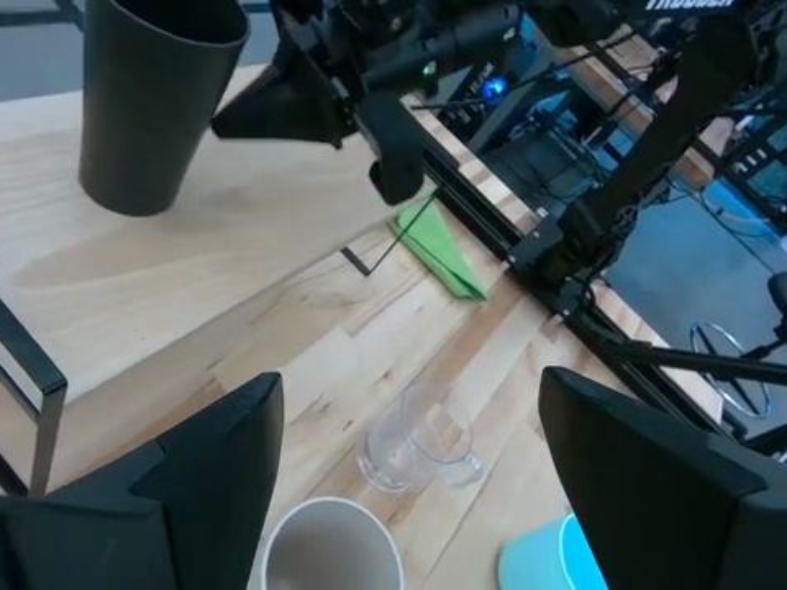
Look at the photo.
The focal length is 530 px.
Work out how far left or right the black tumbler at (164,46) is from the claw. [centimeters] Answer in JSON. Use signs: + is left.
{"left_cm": 9.9}
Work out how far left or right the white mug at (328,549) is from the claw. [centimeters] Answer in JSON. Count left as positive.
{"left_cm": 3.2}
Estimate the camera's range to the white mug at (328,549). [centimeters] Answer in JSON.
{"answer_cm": 34.9}
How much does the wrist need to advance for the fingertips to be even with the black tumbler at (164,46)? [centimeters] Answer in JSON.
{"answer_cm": 16.5}
